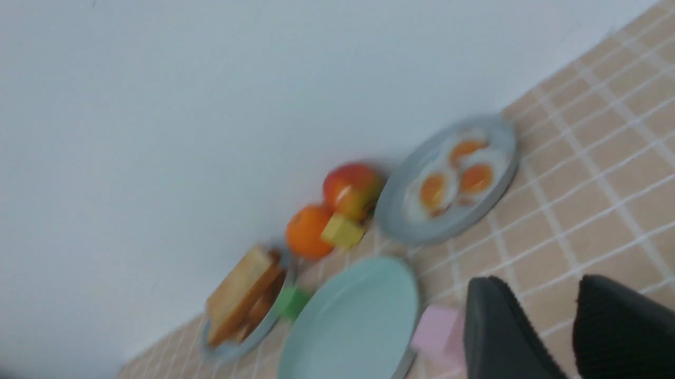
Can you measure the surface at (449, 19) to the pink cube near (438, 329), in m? 0.328 m
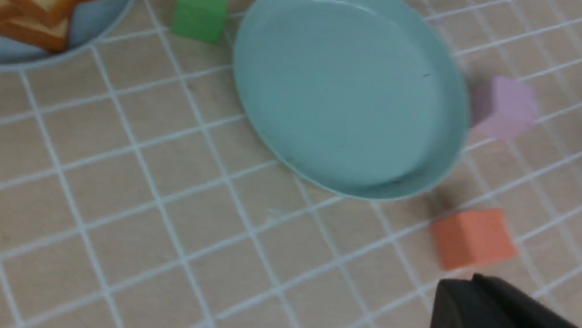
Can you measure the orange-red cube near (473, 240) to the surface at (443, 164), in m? 0.070 m
